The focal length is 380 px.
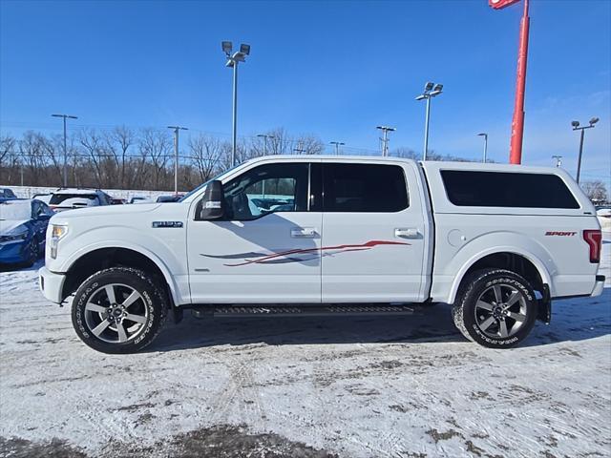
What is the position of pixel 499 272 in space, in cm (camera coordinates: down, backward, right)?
(48, -423, 215)

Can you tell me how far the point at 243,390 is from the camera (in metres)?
3.27

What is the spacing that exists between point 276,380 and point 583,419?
2477 millimetres

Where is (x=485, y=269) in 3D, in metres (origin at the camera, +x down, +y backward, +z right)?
(0.46, -4.30, 2.03)

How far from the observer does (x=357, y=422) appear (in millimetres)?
2844

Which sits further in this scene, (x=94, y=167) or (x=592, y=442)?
(x=94, y=167)

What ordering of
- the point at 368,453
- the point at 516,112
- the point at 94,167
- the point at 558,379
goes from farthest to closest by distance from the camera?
1. the point at 94,167
2. the point at 516,112
3. the point at 558,379
4. the point at 368,453

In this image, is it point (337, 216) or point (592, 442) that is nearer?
point (592, 442)

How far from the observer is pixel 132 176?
65438 millimetres

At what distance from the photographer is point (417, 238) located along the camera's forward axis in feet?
13.3

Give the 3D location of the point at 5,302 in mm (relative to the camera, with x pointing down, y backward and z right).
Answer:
(1081, -5570, -4389)

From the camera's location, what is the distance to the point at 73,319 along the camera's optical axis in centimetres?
386

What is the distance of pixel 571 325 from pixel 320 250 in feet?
12.5

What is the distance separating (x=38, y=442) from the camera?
256cm

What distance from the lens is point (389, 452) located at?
2.52m

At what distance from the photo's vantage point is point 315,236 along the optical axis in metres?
3.94

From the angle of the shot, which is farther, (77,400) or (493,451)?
(77,400)

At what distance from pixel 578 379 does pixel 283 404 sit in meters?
2.83

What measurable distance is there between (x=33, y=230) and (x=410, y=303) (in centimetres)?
851

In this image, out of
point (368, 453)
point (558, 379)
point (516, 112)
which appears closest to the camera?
point (368, 453)

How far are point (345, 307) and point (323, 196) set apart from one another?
49.0 inches

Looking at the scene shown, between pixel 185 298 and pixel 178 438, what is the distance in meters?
1.57

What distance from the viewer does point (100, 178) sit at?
63.4 metres
